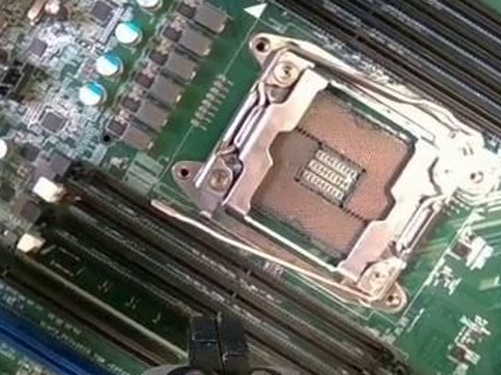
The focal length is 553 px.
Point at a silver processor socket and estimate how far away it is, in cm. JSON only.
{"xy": [330, 178], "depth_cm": 20.6}
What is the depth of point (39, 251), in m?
0.200
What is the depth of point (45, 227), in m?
0.208
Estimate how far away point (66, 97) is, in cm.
21.1
